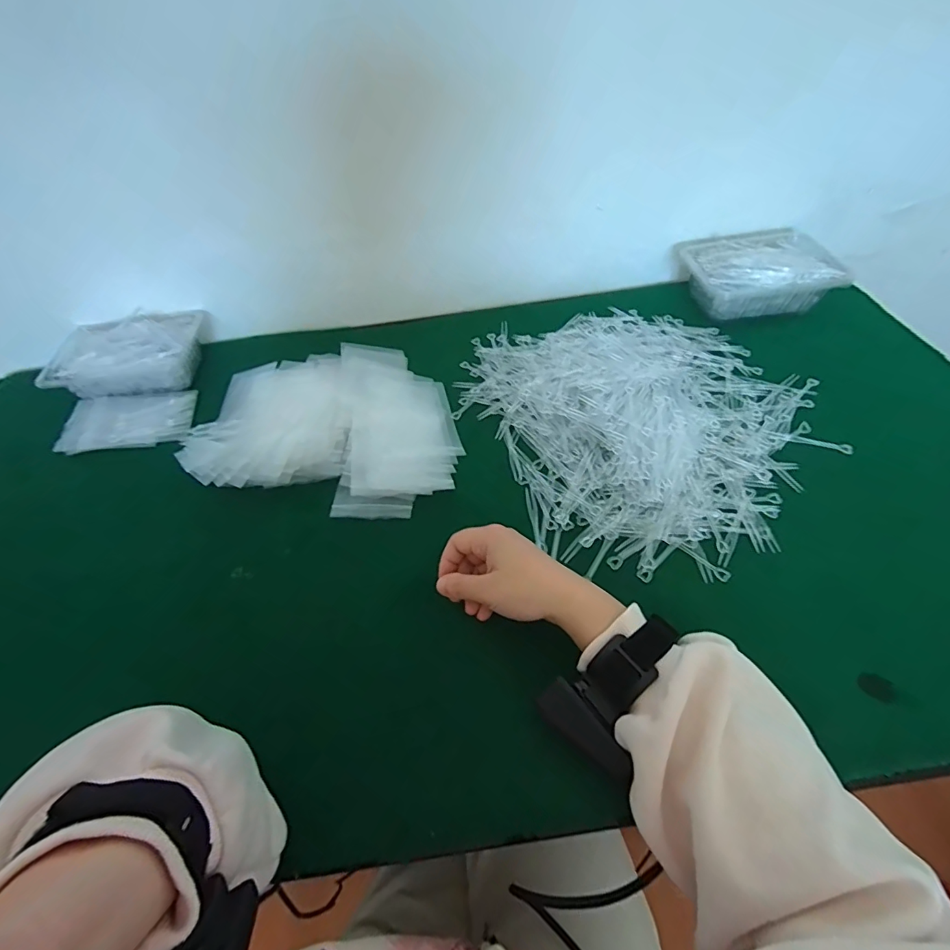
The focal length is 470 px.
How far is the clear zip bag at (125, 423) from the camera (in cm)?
57.9
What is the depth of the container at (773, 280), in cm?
62.9
